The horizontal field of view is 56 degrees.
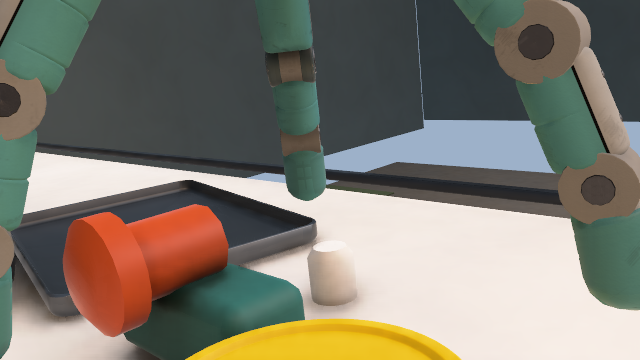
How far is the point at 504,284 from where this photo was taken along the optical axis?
35.1 centimetres

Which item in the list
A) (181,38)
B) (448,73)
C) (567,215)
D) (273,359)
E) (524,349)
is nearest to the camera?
(273,359)

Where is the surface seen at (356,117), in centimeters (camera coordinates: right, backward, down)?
(33.4, -545.4, -57.2)

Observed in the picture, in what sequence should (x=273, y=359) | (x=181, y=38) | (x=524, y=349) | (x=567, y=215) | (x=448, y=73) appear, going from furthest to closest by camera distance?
(x=448, y=73), (x=181, y=38), (x=567, y=215), (x=524, y=349), (x=273, y=359)

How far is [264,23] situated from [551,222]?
0.29 metres

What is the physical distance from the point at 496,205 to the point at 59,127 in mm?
2584

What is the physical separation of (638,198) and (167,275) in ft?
0.60

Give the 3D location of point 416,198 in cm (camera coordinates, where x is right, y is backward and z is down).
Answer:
(56.7, -350.0, 10.9)

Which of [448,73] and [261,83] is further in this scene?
[448,73]

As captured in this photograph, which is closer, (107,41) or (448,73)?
(107,41)

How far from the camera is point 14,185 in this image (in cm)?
16.2

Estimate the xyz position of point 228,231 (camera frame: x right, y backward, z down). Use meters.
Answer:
(-0.078, -0.509, 0.044)

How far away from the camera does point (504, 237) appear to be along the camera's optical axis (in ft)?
1.41

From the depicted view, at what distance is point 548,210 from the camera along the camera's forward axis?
3.00 meters

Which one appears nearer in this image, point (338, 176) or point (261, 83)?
point (338, 176)

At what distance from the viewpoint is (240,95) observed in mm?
4513

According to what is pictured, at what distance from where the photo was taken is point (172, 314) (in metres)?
0.27

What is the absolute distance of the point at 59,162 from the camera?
1.06m

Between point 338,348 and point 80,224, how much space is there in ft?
0.41

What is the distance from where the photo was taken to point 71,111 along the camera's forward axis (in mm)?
3629

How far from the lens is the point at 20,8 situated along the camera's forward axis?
15.5 cm

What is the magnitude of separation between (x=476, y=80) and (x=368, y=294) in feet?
20.45

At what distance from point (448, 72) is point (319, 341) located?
21.541 ft
